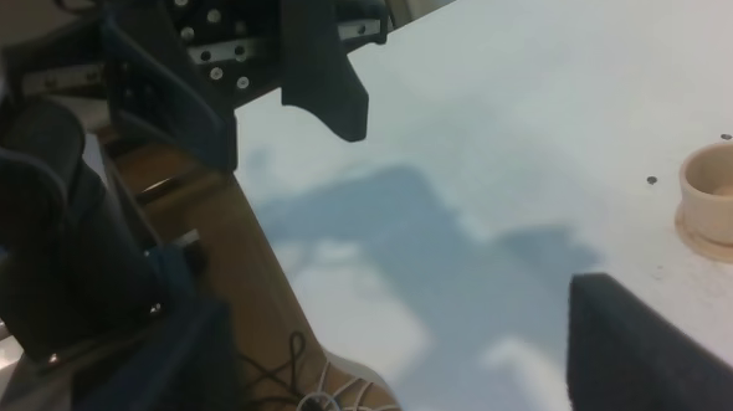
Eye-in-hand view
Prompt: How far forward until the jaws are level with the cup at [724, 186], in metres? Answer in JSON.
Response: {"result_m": 0.31}

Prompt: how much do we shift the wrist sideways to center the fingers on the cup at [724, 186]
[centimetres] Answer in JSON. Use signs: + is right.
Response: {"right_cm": 22}

